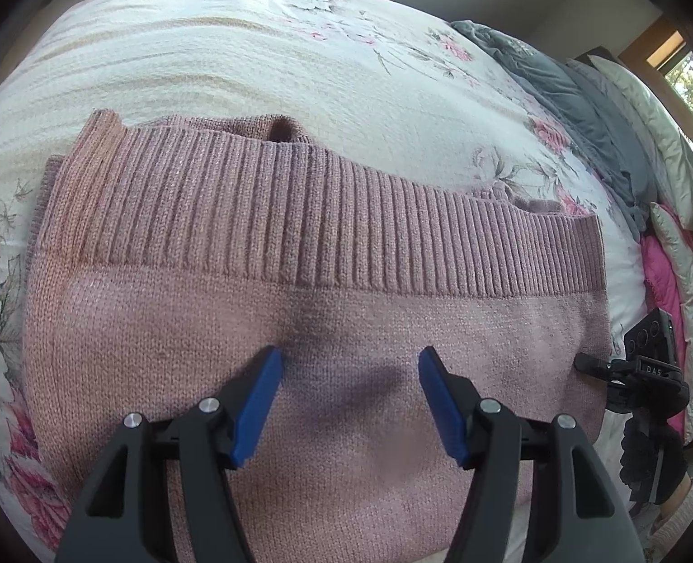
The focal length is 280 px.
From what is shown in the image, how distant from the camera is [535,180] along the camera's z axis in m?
0.269

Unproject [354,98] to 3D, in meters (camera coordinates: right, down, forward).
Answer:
(0.007, -0.164, 0.211)

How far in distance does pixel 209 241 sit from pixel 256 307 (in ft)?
0.111

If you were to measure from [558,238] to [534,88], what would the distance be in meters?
0.666

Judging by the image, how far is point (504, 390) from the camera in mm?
153

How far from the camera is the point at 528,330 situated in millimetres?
174

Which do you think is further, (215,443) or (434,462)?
(434,462)

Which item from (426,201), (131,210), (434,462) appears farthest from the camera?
(426,201)

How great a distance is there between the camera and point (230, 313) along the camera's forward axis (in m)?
0.103

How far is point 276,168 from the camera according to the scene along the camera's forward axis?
12.5 centimetres

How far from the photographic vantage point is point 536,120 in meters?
0.374

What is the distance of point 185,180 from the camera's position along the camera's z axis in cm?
10.2

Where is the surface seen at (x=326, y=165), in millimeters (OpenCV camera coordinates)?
(-10, -60, 135)

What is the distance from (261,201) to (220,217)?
20 mm

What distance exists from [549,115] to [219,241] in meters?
0.795

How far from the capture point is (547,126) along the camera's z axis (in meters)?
0.385

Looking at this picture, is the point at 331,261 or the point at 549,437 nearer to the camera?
the point at 549,437

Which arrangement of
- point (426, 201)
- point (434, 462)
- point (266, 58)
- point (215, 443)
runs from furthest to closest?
point (266, 58)
point (426, 201)
point (434, 462)
point (215, 443)

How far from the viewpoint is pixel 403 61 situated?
0.958 ft

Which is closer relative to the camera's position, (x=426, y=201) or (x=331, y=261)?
(x=331, y=261)

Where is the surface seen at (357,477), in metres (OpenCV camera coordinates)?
(0.005, 0.091, 0.106)

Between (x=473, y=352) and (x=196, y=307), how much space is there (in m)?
0.147

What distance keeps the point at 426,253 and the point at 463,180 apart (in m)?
0.119
